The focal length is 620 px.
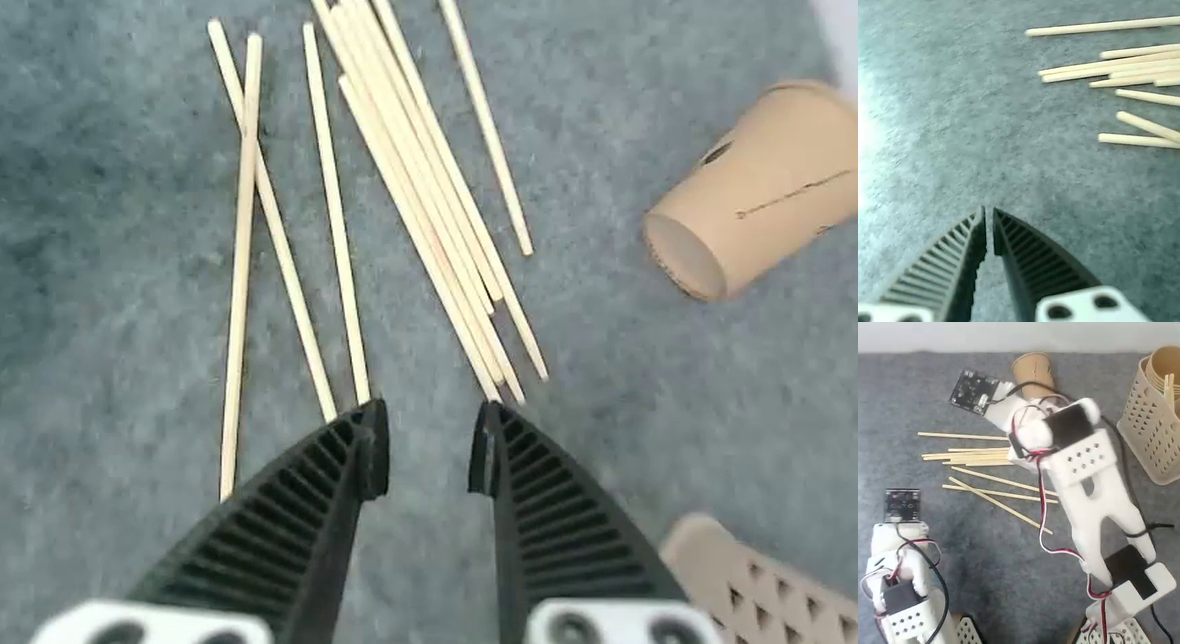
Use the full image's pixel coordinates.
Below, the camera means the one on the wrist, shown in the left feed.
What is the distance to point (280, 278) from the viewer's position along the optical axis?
0.864ft

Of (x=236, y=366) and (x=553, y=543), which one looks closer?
(x=553, y=543)

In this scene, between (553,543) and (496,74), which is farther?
(496,74)

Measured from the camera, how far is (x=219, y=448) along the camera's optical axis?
260 millimetres

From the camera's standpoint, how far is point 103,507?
24.9 centimetres

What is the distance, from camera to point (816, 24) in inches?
13.29

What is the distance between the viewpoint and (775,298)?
339 millimetres

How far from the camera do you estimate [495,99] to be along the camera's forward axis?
287 millimetres

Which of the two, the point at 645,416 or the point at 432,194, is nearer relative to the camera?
the point at 432,194

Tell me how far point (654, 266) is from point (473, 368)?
112mm

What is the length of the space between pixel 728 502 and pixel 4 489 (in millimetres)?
342

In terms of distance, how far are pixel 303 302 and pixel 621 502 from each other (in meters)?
0.191

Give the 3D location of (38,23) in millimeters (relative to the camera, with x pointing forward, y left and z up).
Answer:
(234, 147, 113)

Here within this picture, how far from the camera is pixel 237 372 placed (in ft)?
0.839

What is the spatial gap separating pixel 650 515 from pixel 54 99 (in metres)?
0.329

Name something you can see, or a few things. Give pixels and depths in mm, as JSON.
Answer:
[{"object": "basket", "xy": [757, 585], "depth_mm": 274}, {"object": "cup", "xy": [757, 187], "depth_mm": 267}, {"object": "chopstick", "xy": [398, 188], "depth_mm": 271}]

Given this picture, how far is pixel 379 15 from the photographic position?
10.49 inches

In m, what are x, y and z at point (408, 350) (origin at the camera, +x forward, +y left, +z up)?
(0.280, 0.009, -0.013)
